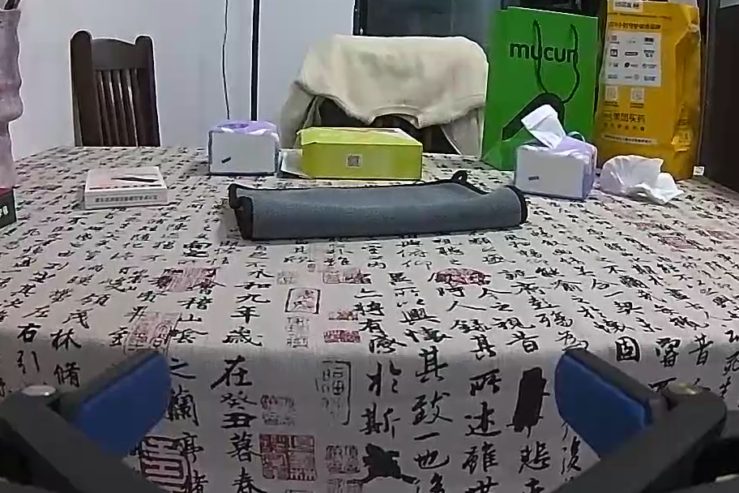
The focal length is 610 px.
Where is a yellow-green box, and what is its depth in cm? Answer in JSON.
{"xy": [361, 153], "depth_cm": 84.8}
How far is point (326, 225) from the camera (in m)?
0.56
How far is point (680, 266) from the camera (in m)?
0.51
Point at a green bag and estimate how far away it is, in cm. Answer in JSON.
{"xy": [542, 79], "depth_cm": 95.9}
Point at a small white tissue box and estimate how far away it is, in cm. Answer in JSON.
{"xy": [244, 147], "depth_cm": 84.3}
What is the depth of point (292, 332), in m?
0.37
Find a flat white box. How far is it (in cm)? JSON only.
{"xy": [125, 186], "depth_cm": 65.2}
